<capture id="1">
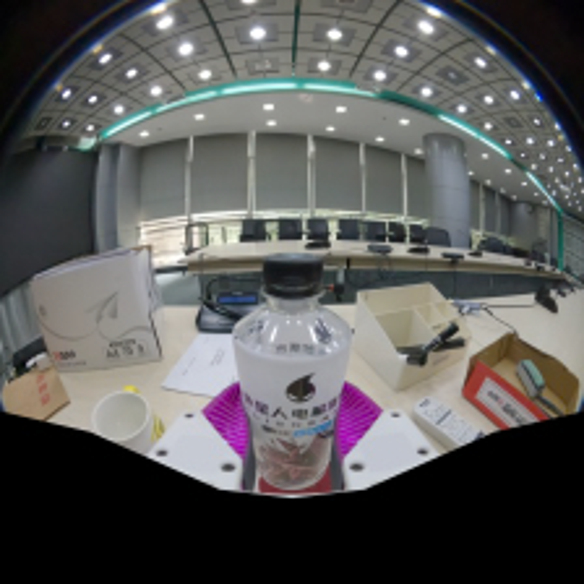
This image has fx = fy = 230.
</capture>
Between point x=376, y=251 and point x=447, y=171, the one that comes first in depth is point x=376, y=251.
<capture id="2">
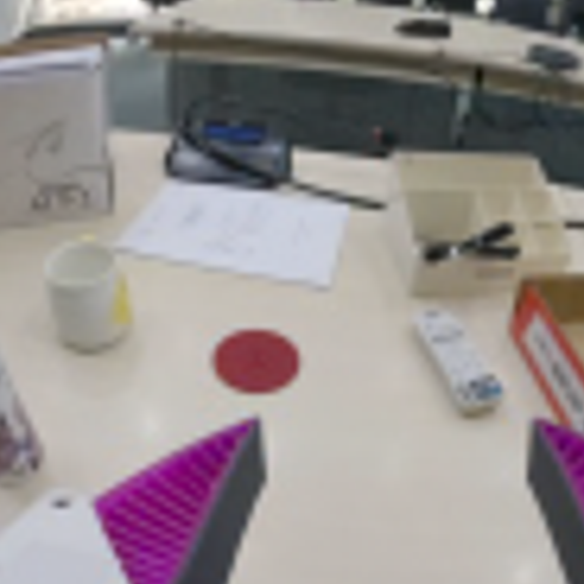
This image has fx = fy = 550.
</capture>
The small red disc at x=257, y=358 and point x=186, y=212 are 0.31 meters apart.
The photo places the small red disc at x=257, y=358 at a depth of 0.58 meters.
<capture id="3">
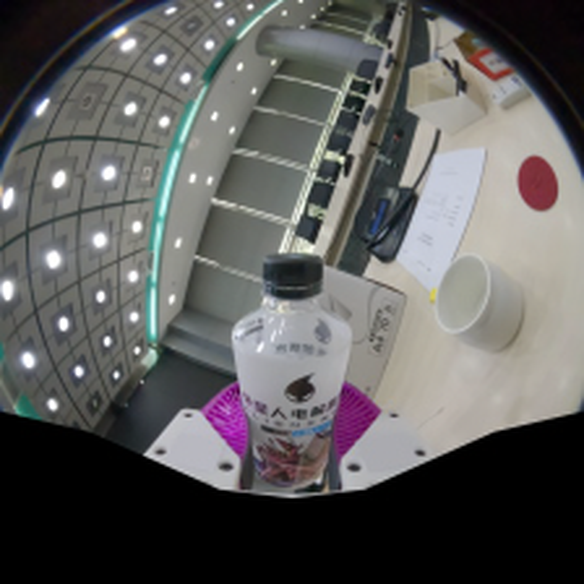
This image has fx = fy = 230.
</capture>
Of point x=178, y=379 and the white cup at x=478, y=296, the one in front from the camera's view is the white cup at x=478, y=296.
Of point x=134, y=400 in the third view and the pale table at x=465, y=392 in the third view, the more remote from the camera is point x=134, y=400 in the third view.
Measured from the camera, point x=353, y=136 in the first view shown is 4.30 meters away.
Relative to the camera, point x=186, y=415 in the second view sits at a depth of 0.52 meters.
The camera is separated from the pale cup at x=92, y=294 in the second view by 0.53 meters.
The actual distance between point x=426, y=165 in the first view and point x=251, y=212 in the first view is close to 3.94 meters.
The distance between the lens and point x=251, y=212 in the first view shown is 4.71 meters.
